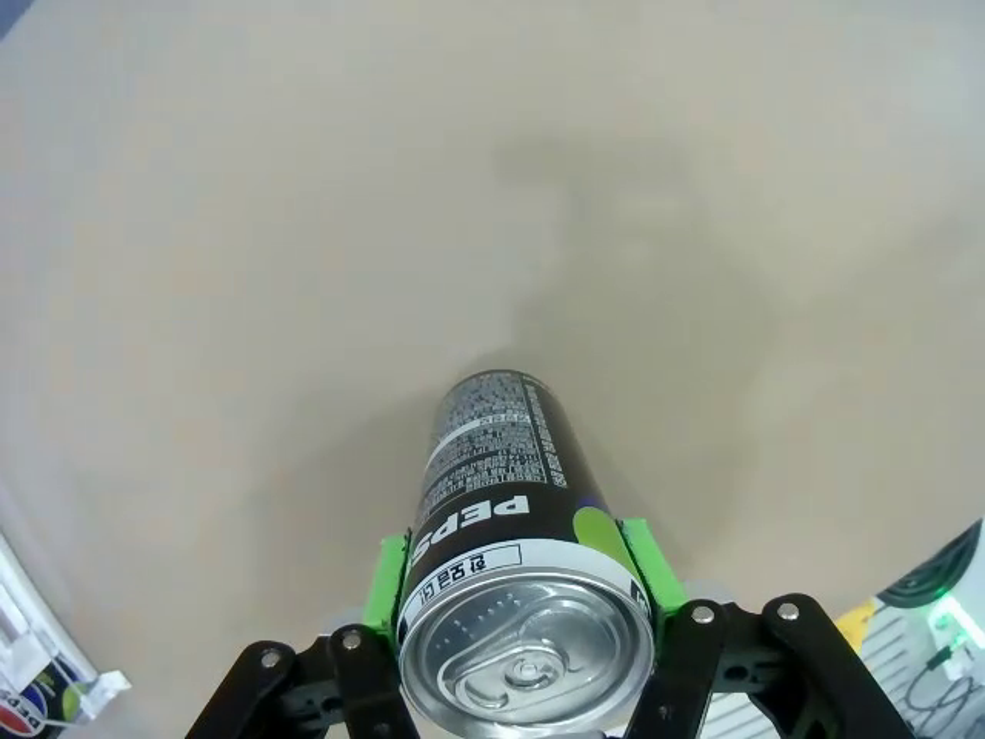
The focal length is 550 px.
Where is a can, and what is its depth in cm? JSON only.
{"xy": [525, 631], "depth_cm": 10.4}
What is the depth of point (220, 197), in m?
0.231
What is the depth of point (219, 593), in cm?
28.8
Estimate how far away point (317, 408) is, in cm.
25.6
